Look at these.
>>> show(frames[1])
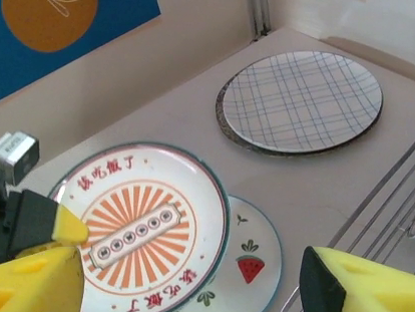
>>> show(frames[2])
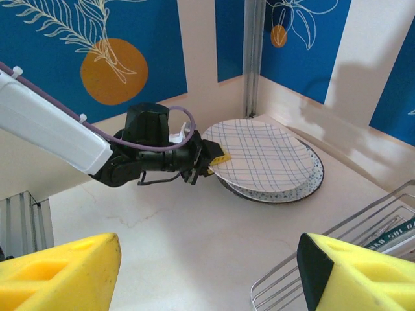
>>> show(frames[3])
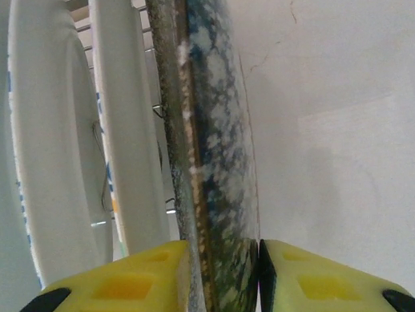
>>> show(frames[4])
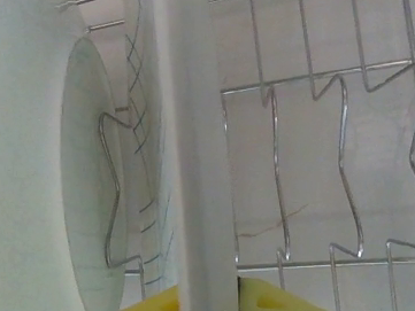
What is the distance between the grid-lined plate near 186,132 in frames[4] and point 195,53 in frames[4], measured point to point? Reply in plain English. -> It's about 13mm.
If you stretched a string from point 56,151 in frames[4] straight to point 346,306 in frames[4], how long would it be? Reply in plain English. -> My estimate is 201mm.
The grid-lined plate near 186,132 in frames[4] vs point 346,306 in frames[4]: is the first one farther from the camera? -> no
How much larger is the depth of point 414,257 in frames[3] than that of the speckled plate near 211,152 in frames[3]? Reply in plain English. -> Depth difference is 207mm.
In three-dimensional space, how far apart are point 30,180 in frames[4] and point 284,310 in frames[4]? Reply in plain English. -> Looks like 88mm.
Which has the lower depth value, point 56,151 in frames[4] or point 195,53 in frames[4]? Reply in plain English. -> Point 195,53 in frames[4] is nearer the lens.
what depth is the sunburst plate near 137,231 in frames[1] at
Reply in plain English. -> Maybe 359mm.
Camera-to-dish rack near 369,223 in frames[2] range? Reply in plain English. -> 524mm from the camera.
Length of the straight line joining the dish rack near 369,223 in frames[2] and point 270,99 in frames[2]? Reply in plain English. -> It's about 470mm.
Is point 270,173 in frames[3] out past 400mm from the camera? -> no
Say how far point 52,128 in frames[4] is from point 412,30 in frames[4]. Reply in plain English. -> Best guess: 223mm.
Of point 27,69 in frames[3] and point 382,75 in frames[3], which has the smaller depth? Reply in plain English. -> Point 27,69 in frames[3] is the nearer one.
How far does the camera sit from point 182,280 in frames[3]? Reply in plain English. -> 80mm or so.
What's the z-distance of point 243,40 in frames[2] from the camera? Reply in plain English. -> Looks like 769mm.
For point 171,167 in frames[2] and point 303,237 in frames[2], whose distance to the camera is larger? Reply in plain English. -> Probably point 171,167 in frames[2].
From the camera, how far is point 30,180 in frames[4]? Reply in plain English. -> The depth is 133mm.
